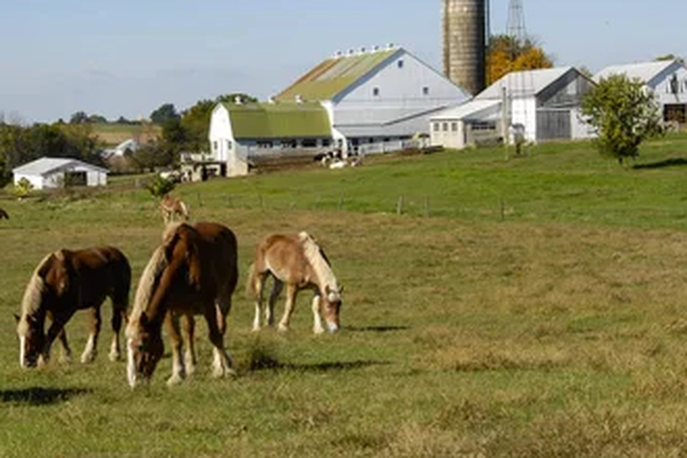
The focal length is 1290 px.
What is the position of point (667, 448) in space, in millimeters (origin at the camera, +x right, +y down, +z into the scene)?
(2634, 1789, 10745)

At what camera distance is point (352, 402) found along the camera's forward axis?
14.4 m

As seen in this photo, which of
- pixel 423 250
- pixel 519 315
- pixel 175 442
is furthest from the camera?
pixel 423 250

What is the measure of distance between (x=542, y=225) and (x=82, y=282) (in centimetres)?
3165

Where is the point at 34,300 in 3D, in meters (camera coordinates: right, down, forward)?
(-4.41, 1.03, 18.28)

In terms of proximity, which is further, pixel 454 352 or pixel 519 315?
pixel 519 315

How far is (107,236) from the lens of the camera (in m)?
51.4

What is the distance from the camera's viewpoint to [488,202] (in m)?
64.3

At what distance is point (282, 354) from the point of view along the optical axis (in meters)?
19.2

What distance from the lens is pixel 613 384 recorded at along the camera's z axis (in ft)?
50.9

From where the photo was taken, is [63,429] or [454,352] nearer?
[63,429]

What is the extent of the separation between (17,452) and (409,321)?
1302 cm

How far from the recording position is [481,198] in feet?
218

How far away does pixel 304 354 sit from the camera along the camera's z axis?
63.4 feet

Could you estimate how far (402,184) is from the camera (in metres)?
78.8

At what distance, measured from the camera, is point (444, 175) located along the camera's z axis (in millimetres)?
80223

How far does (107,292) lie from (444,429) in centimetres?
932

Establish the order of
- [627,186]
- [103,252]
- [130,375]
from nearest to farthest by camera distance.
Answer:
1. [130,375]
2. [103,252]
3. [627,186]

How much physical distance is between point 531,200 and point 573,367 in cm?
4691

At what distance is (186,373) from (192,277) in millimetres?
1245

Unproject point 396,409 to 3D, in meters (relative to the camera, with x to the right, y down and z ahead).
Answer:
(0.56, 1.91, 13.84)

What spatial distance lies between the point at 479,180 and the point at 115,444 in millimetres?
64525
